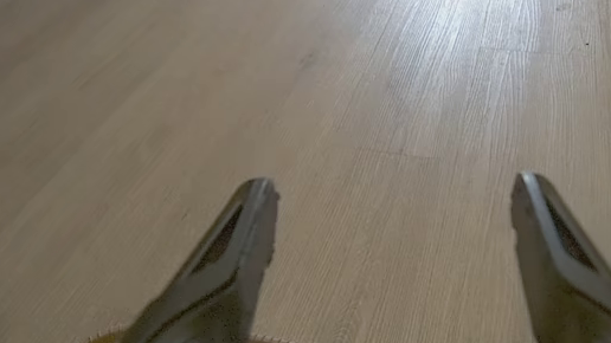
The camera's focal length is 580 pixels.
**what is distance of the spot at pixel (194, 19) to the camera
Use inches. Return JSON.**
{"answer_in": 45.7}

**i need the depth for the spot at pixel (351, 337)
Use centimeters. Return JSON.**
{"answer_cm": 61.8}

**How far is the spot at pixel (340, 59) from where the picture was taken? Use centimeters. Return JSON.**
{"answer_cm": 99.3}

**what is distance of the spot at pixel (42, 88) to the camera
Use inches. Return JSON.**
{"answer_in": 41.4}

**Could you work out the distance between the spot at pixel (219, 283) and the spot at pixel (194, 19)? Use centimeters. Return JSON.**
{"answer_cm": 113.6}

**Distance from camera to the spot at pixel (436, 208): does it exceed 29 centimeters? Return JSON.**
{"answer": true}

